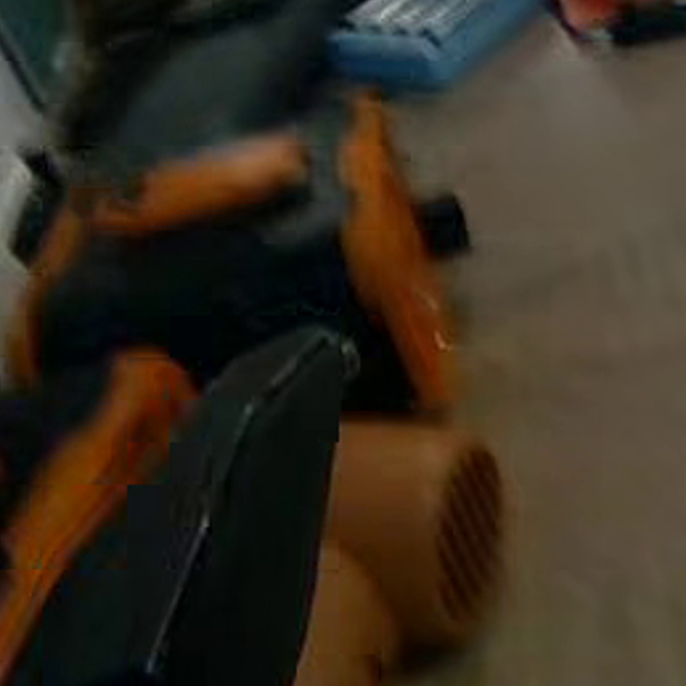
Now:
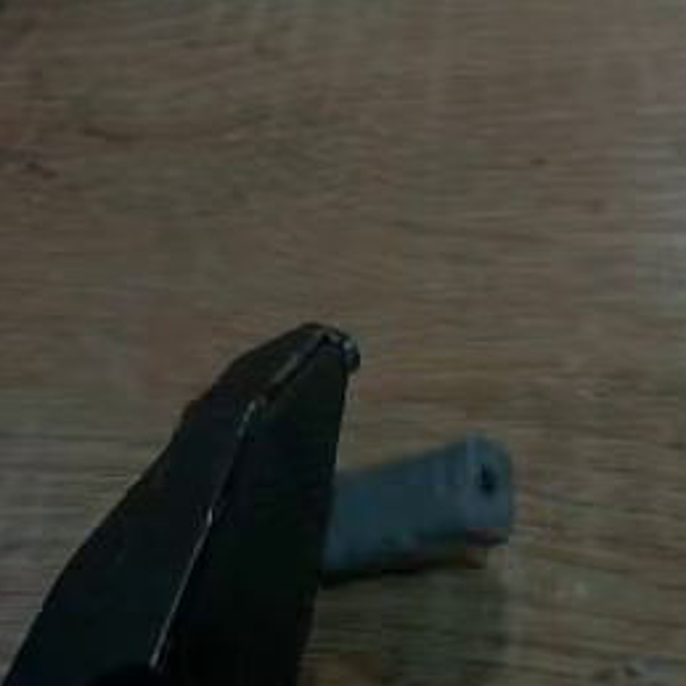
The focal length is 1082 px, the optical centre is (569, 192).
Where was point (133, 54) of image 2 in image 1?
[578, 317]
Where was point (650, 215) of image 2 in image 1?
out of view
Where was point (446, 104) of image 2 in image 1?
out of view
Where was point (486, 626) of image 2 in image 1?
out of view
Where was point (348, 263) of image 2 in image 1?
out of view
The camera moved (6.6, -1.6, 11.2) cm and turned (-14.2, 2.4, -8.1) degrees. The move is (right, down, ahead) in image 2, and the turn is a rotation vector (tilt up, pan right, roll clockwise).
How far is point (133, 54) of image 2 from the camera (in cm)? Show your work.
Same point in image 1: (578, 317)
Lens distortion: small
Without the rotation = (578, 317) rotated by (14.2, -2.4, 8.1) degrees = (534, 45)
Parallax in x = 534 - 133 = 401 px
Pixels from centre = 534 - 569 = -35 px
Depth = (focal length * move right - pixels from centre * move ahead) / parallax = (1082 * 6.6 - (-35) * 11.2) / 401 = (7141.2 - (-392)) / 401 = 7533.2 / 401 = 18.8 cm
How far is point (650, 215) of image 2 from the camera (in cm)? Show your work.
Same point in image 1: out of view, so can't triangulate
Depth: about 14.5 cm
